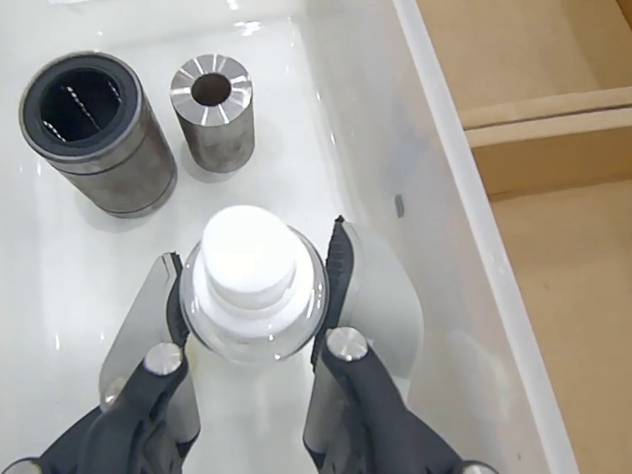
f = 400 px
**Question:** Jaw opening for the smaller bush at 214,114?
A) 11.9 cm
B) 3.4 cm
C) 6.4 cm
**Answer:** B

**Question:** I'd like the distance from the camera to the sleeve at 98,136.
A) 24.7 cm
B) 15.7 cm
**Answer:** B

**Question:** The smaller bush at 214,114, length end to end?
A) 6.0 cm
B) 11.9 cm
**Answer:** A

**Question:** Please compute the straight-line distance between the sleeve at 98,136 and the smaller bush at 214,114.
A) 5.1 cm
B) 10.8 cm
**Answer:** A

